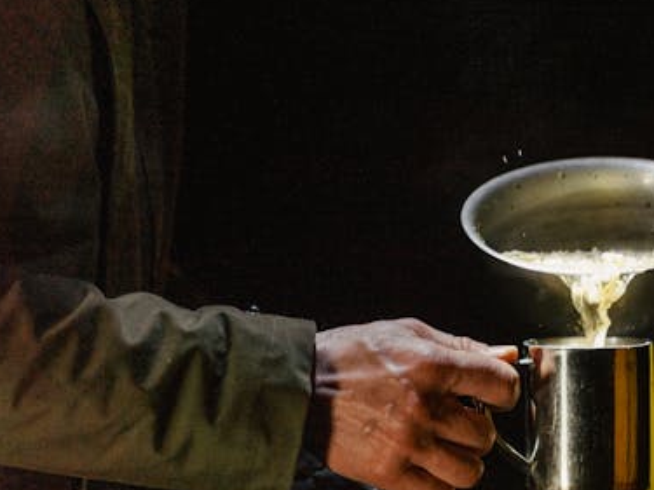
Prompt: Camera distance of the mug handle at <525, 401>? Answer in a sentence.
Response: Judging by eye, the mug handle at <525, 401> is 1048 mm from the camera.

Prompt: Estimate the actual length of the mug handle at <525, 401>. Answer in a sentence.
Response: Based on the photo, the length of the mug handle at <525, 401> is estimated at 65 mm.

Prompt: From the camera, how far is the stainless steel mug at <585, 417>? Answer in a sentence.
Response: The camera's distance to the stainless steel mug at <585, 417> comes out to 1012 mm.

